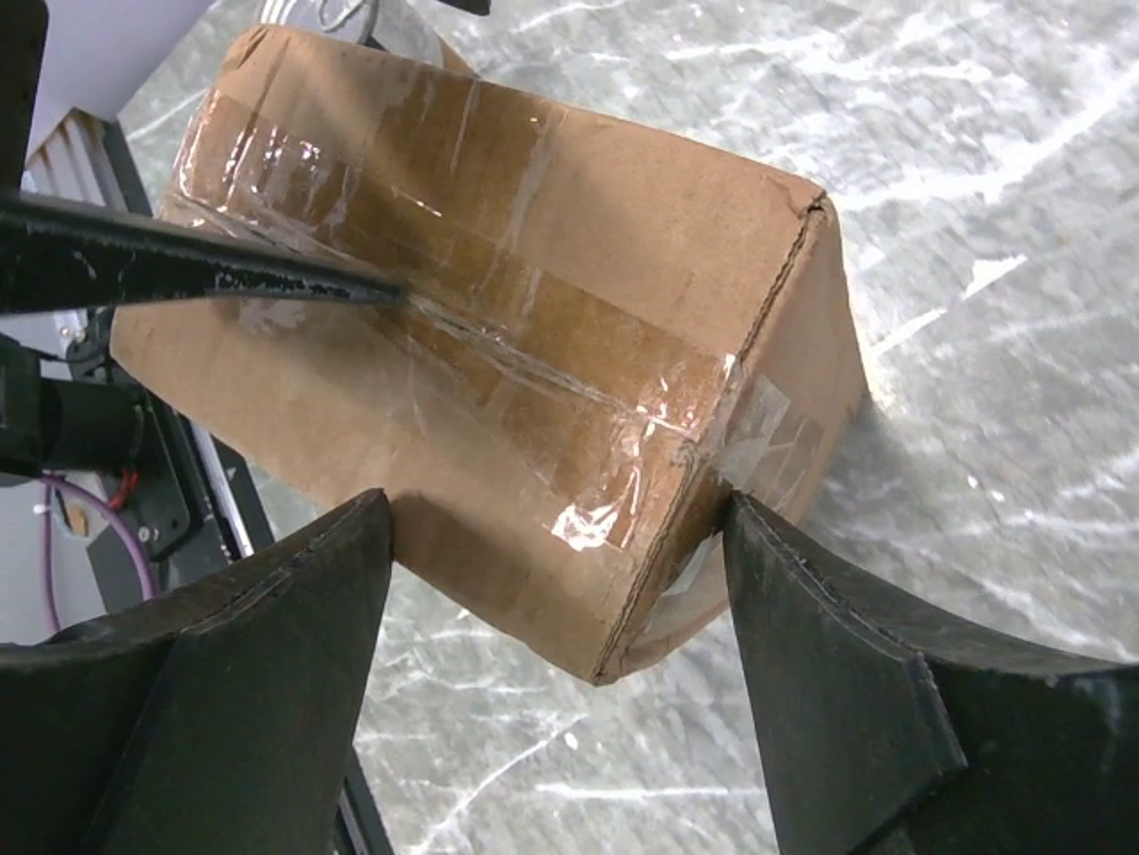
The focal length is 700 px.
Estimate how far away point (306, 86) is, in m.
0.172
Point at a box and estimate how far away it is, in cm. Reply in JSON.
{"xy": [618, 346], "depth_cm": 13.0}
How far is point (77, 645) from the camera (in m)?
0.069
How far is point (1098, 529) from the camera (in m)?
0.274
